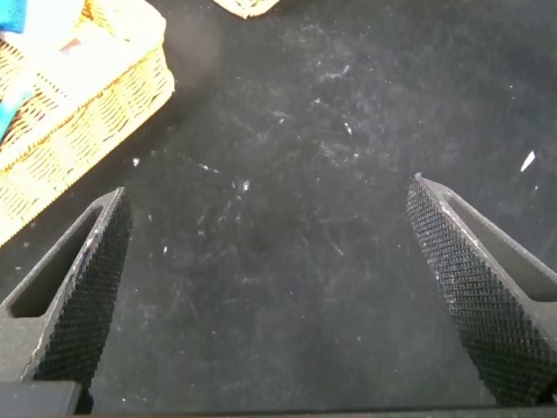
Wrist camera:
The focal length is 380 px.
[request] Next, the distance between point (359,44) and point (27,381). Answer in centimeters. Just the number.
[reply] 37.3
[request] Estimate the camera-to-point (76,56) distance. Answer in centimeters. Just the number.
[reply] 29.5
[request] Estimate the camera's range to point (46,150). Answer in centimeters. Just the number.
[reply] 23.8
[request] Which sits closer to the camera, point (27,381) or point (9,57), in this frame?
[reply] point (27,381)
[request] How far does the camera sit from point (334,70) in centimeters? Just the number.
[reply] 34.7
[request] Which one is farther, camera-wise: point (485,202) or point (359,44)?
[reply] point (359,44)
